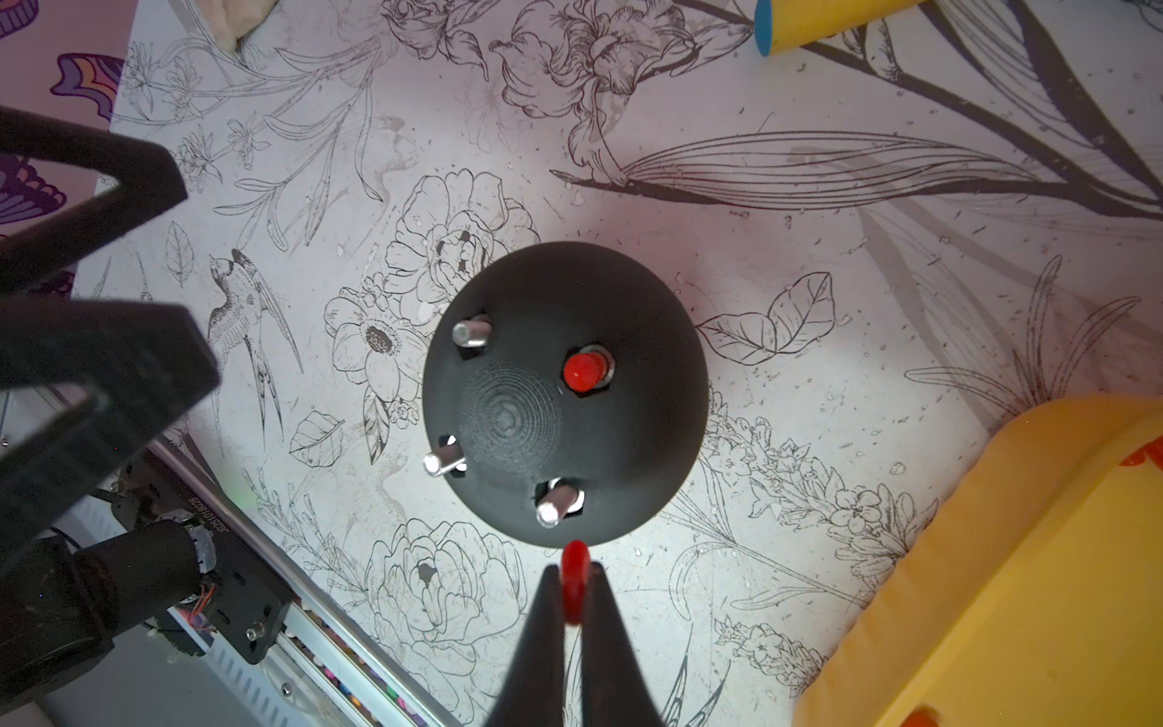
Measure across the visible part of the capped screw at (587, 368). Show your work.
Real size ≈ 1.2 cm
Edge pixels: (576, 351), (601, 388)
Size in the image = √((601 − 576)² + (388 − 351)²) = 45 px
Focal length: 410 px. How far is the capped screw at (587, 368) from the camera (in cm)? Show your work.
Depth = focal length × real size / size in the image = 410 × 1.2 / 45 = 10.9 cm
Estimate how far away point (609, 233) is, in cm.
23.0
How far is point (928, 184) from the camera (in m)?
0.186
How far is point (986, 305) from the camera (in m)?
0.183
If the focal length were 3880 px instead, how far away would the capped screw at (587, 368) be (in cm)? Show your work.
Depth = focal length × real size / size in the image = 3880 × 1.2 / 45 = 103.5 cm
